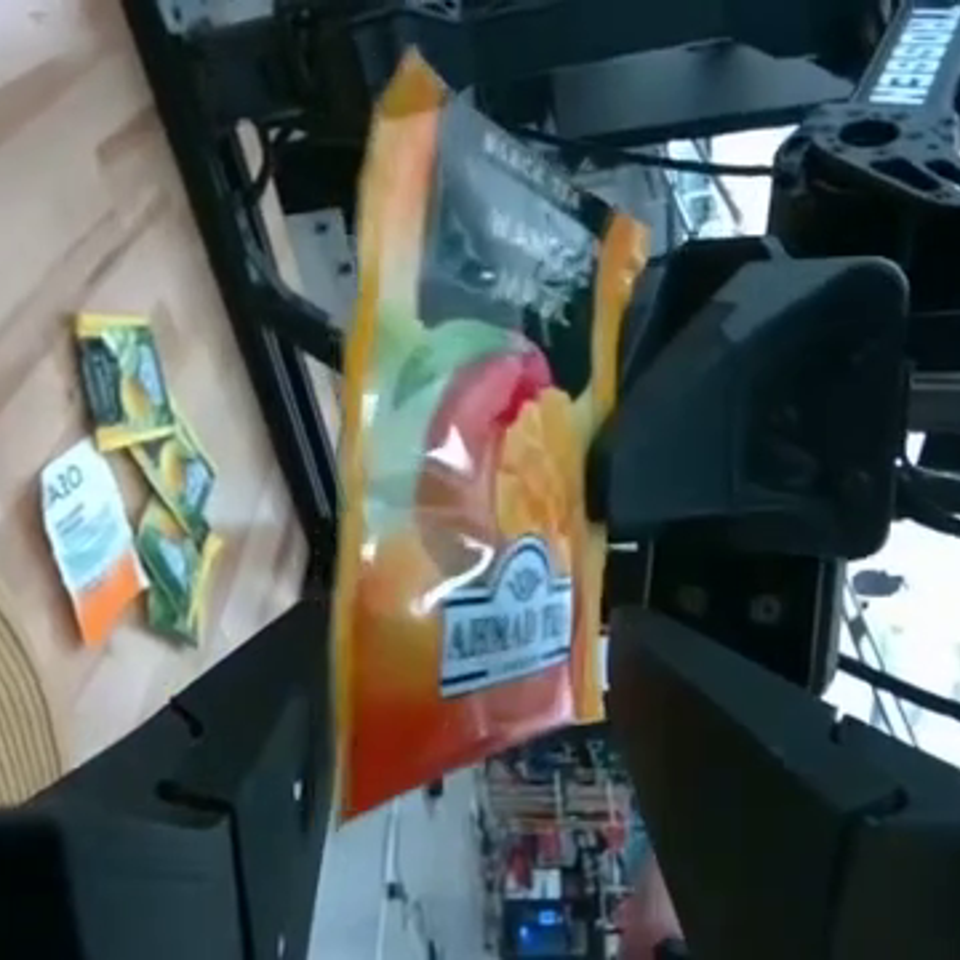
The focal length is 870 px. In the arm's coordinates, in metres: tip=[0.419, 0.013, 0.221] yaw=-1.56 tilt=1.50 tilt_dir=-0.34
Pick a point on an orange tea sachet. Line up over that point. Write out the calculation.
Orange tea sachet: at (465, 468)
Going straight down, the gripper lands at: (487, 638)
Offset right in the picture ≈ -0.023 m
Offset up in the picture ≈ 0.006 m
Picture right, in the arm's axes = (cos(yaw), sin(yaw)) = (cos(-1.56), sin(-1.56)) = (0.011, -1.000)
Picture up, in the arm's axes = (-sin(yaw), cos(yaw)) = (1.000, 0.011)
Move = offset right * picture right + offset up * picture up = -0.023 * (0.011, -1.000) + 0.006 * (1.000, 0.011) = (0.006, 0.023) m
New position = tip + move = (0.419, 0.013) + (0.006, 0.023) = (0.425, 0.036) m
Length of the move = sqrt(0.006^2 + 0.023^2) = 0.024 m
Lined up before moving (within 0.02 m)? 0.024 >= 0.02, so no
